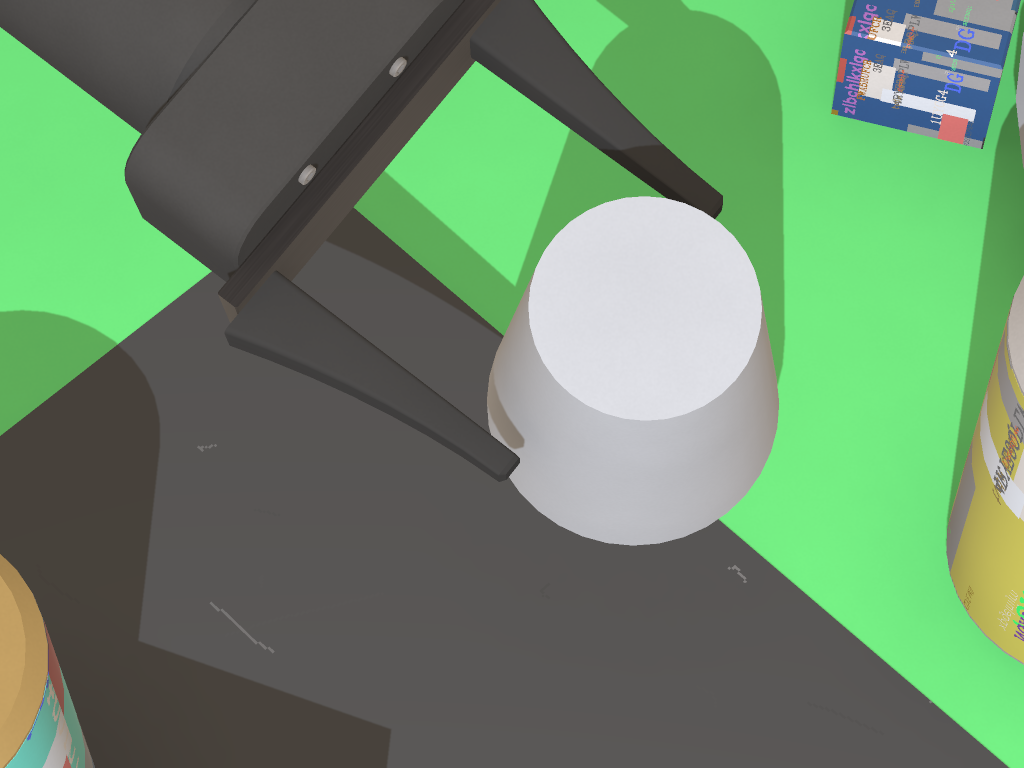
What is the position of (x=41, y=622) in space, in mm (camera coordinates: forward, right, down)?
(559, -100, 51)

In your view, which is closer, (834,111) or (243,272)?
(243,272)

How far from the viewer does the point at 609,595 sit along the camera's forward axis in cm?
68.1

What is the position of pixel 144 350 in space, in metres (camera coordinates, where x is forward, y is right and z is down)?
(0.720, -0.100, -0.009)

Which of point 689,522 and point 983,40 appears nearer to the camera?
point 689,522

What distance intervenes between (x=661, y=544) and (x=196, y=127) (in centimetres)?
16.9

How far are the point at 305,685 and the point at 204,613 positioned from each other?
0.110 feet

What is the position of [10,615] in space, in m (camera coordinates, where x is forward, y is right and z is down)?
(0.556, -0.106, 0.049)

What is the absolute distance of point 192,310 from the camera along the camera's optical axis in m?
0.73

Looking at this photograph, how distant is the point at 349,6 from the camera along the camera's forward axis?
62.1 centimetres

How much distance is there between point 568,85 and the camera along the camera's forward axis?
0.64 metres

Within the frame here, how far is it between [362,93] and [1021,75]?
0.718 ft

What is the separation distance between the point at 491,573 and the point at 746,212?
0.14 m

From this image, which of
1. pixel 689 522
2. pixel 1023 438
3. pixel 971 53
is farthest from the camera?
pixel 971 53

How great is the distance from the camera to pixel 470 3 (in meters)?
0.64

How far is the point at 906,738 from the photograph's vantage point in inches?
25.99

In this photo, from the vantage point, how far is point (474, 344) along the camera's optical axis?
72.1 cm

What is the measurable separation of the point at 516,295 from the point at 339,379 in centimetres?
12.0

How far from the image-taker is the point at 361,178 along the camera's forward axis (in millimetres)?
638

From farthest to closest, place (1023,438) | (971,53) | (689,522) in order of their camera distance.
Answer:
1. (971,53)
2. (689,522)
3. (1023,438)

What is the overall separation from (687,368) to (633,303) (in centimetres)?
1.9

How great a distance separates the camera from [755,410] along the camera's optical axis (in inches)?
24.25

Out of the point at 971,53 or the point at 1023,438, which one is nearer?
the point at 1023,438
